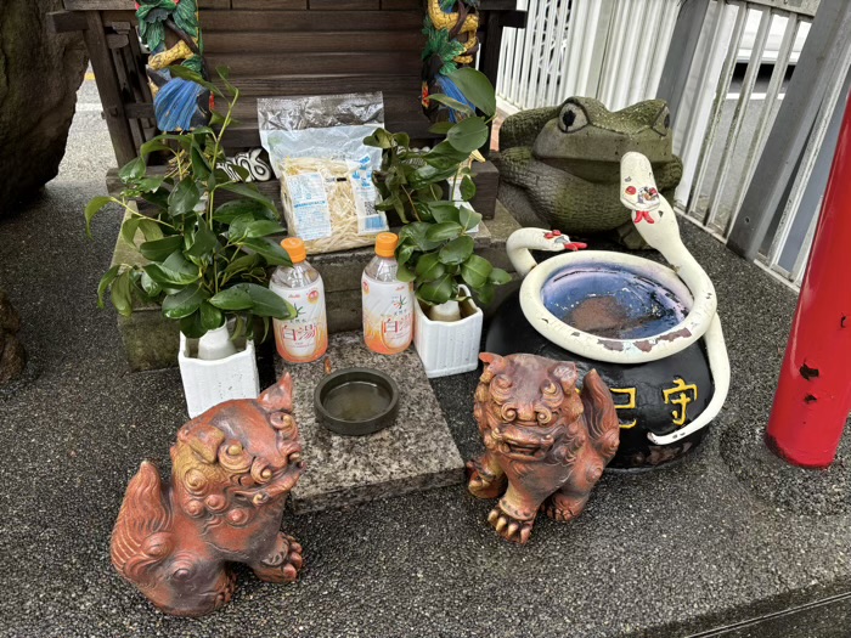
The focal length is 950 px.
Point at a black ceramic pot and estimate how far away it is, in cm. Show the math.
Pixel: (629, 388)
Edges: (492, 320), (706, 429)
Apparent span = sqrt((706 - 492)^2 + (429 - 320)^2) = 240 px
Real span ≈ 42.3 cm
Distance from the camera = focal length * real span / apparent span = 950 * 42.3 / 240 = 167.4 cm
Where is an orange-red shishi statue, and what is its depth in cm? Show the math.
Pixel: (214, 506)
Edges: (151, 600), (289, 379)
Apparent span = sqrt((289 - 151)^2 + (600 - 379)^2) = 261 px
Real span ≈ 37.6 cm
Distance from the camera = focal length * real span / apparent span = 950 * 37.6 / 261 = 136.9 cm
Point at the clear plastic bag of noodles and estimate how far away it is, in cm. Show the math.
Pixel: (326, 167)
Edges: (310, 97), (344, 249)
Apparent span = sqrt((344 - 310)^2 + (249 - 97)^2) = 156 px
Real span ≈ 31.6 cm
Distance from the camera = focal length * real span / apparent span = 950 * 31.6 / 156 = 192.4 cm
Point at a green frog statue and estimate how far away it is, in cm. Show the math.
Pixel: (581, 163)
Edges: (501, 180), (671, 146)
Apparent span = sqrt((671 - 501)^2 + (180 - 146)^2) = 173 px
Real span ≈ 42.5 cm
Distance from the camera = focal length * real span / apparent span = 950 * 42.5 / 173 = 233.4 cm
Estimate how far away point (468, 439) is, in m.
1.813
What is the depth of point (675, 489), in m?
1.729
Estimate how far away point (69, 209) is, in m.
2.679
